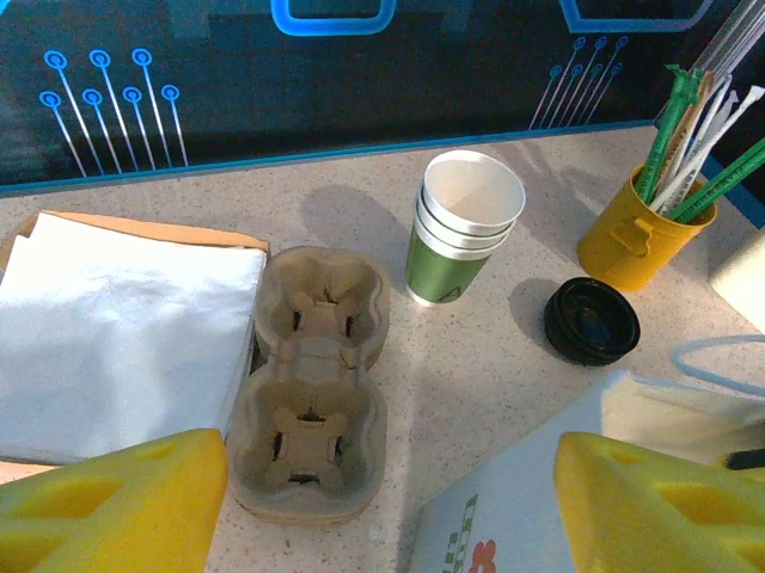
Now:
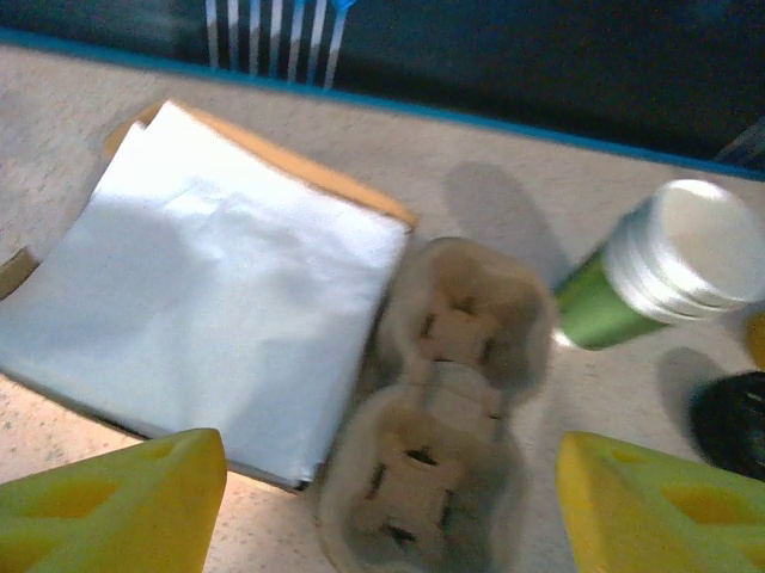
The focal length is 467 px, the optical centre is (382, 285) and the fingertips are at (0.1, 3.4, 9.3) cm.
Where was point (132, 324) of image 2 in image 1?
[52, 388]
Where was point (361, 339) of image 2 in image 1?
[246, 346]
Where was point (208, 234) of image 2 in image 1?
[101, 304]
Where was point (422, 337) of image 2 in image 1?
[294, 330]
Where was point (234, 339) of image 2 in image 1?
[140, 375]
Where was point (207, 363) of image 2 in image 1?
[122, 399]
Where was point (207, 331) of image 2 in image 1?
[117, 375]
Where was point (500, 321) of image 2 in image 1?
[355, 300]
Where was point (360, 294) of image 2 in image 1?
[238, 312]
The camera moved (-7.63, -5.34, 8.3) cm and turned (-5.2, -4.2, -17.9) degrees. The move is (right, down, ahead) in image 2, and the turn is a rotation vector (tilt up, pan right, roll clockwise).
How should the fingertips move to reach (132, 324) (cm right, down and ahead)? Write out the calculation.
In image 1: (52, 388)
Lens distortion: small
With the camera's turn undone = (52, 388) rotated by (5.2, 4.2, 17.9) degrees = (94, 246)
Disparity in y = 246 - 324 = -78 px
Pixels from centre = 246 - 285 = -39 px
Depth = (focal length · move down - pixels from centre · move ahead) / disparity = (467 · (-5.34) - (-39) · 8.3) / (-78) = (-2493.78 - (-323.7)) / (-78) = -2170.08 / (-78) = 27.8 cm
Right of the camera ≈ -15.1 cm
Down from the camera ≈ 2.3 cm
Offset = (right, down, depth) - fingertips = (-15.1, 2.3, 27.8) - (0.1, 3.4, 9.3) = (-15.2, -1.1, 18.5) cm
Between the fingers? no
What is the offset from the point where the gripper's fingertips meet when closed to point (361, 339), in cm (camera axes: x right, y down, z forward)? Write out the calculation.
In image 1: (246, 346)
Lens distortion: small
With the camera's turn undone = (246, 346) rotated by (5.2, 4.2, 17.9) degrees = (277, 265)
Disparity in x = 277 - 361 = -84 px
Pixels from centre = 277 - 382 = -105 px
Depth = (focal length · move right - pixels from centre · move ahead) / disparity = (467 · (-7.63) - (-105) · 8.3) / (-84) = (-3563.21 - (-871.5)) / (-84) = -2691.71 / (-84) = 32.0 cm
Right of the camera = (x - centre x) · depth / focal length = (361 - 382) · 32.0 / 467 = -1.4 cm
Down from the camera = (y - centre y) · depth / focal length = (339 - 285) · 32.0 / 467 = 3.7 cm
Offset = (right, down, depth) - fingertips = (-1.4, 3.7, 32.0) - (0.1, 3.4, 9.3) = (-1.5, 0.3, 22.7) cm
Between the fingers? no
